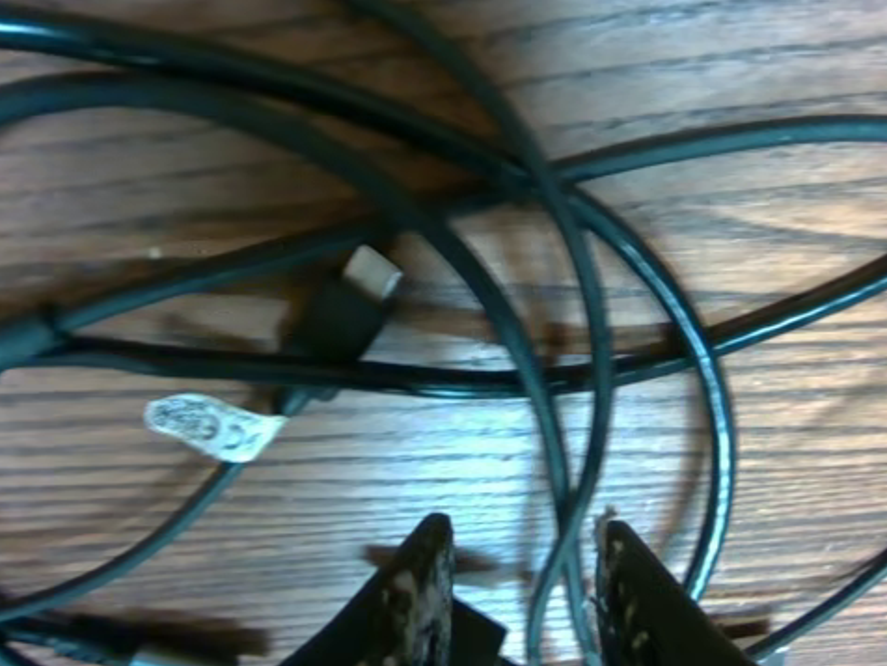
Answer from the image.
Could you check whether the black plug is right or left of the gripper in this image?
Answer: left
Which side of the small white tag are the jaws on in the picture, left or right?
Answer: right
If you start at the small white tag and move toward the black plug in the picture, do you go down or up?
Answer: up
